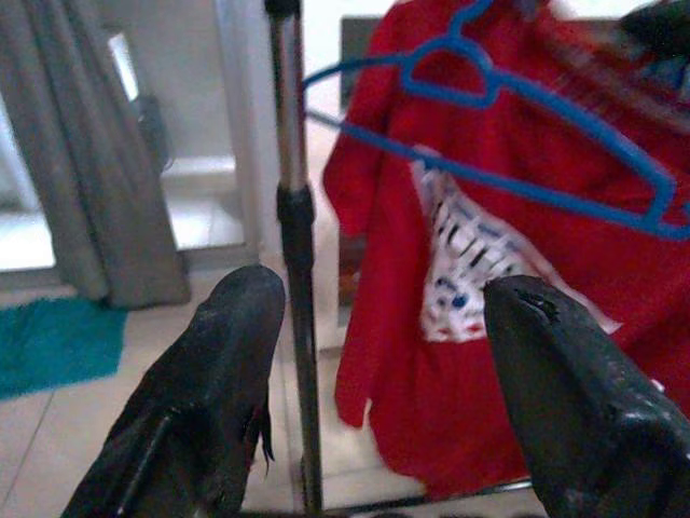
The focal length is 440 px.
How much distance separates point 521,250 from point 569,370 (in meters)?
0.361

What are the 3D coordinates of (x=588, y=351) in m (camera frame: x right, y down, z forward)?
(0.037, 0.014, 0.067)

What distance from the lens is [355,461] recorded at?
0.890m

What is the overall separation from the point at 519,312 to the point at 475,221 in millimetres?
350

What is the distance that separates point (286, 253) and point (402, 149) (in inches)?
5.49

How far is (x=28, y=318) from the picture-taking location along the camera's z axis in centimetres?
116.1

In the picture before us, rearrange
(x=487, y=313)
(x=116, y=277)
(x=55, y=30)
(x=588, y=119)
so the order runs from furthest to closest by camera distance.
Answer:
(x=116, y=277) > (x=55, y=30) > (x=588, y=119) > (x=487, y=313)

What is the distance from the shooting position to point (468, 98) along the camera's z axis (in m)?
0.319

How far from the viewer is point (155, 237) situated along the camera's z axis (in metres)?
1.104

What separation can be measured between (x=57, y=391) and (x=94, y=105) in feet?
2.109

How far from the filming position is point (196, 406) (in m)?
0.060

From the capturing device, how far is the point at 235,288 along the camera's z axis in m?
0.088

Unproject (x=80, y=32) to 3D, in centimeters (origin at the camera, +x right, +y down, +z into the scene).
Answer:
(-51.2, -43.2, 83.0)

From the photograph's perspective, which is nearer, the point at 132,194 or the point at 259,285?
the point at 259,285

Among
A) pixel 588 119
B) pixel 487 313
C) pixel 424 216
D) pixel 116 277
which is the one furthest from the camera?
pixel 116 277

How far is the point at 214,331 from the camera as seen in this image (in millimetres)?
72

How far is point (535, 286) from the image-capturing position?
0.279ft

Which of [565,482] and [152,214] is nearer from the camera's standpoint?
[565,482]

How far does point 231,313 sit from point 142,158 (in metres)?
1.048

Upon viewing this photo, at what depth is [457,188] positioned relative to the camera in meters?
0.414

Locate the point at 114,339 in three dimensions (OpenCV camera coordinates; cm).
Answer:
(-59.6, 20.6, 111.2)

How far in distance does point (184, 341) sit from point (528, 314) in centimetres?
6.0

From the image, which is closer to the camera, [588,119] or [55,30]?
[588,119]
